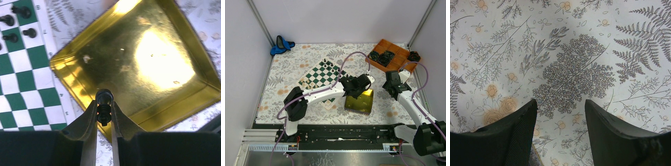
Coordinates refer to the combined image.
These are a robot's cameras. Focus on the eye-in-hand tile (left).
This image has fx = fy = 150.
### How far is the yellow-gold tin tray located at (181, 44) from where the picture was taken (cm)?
21.8 centimeters

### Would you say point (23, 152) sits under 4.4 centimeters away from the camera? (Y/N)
Y

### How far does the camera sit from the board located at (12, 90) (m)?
0.278 meters

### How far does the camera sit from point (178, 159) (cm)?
3.0 centimeters

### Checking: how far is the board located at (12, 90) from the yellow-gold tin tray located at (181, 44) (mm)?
306 millimeters

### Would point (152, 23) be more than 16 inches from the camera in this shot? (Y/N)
N

